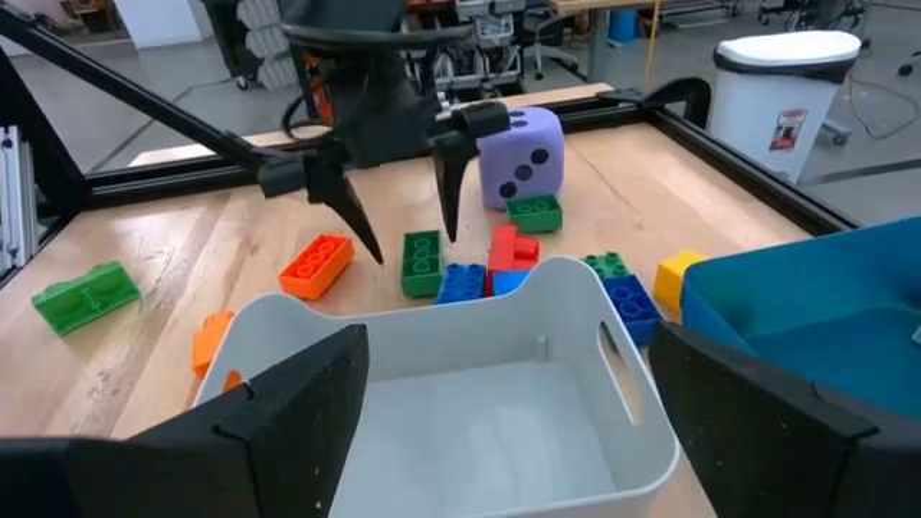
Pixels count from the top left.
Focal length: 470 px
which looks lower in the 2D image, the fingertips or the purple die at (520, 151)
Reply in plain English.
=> In the 2D image, the fingertips appear lower than the purple die at (520, 151).
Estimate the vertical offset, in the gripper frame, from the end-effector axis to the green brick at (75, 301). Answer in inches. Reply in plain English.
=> The up/down move of the end effector in its own frame that lines it up with the green brick at (75, 301) is 4.2in down.
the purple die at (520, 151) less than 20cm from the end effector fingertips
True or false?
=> False.
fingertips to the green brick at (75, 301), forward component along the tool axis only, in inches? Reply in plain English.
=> Along the gripper's pointing direction, the green brick at (75, 301) lies ahead of the fingertips by 9.5in.
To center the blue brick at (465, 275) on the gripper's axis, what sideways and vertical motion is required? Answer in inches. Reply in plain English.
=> To center the blue brick at (465, 275) on the tool axis, the gripper moves 0.4in left and 3.0in down.
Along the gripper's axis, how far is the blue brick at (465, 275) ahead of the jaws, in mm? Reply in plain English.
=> Depth-wise, along the approach, the blue brick at (465, 275) lies in front of the fingers by 225mm.
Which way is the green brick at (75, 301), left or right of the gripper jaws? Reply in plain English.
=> To line up with the green brick at (75, 301), the gripper must shift left.
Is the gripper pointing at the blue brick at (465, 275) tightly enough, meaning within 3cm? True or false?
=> False.
